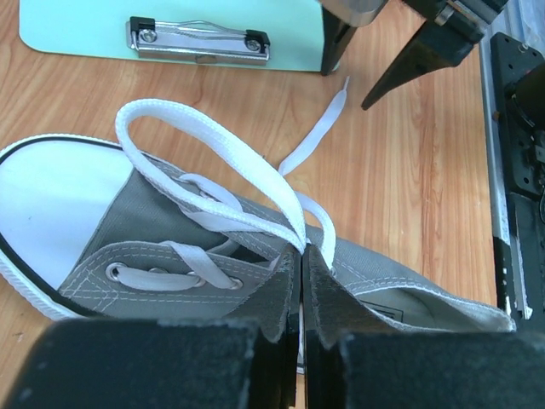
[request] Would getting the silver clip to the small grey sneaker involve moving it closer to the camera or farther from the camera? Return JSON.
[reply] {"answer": "closer"}
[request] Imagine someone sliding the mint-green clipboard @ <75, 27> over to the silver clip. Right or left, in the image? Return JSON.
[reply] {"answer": "right"}
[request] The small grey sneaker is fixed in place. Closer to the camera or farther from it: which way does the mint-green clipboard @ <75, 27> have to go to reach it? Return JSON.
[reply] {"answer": "closer"}
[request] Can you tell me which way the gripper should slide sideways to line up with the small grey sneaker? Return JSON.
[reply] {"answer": "left"}
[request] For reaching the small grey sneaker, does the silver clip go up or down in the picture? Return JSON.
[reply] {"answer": "down"}
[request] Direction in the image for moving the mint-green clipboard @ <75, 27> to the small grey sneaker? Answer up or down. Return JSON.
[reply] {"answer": "down"}
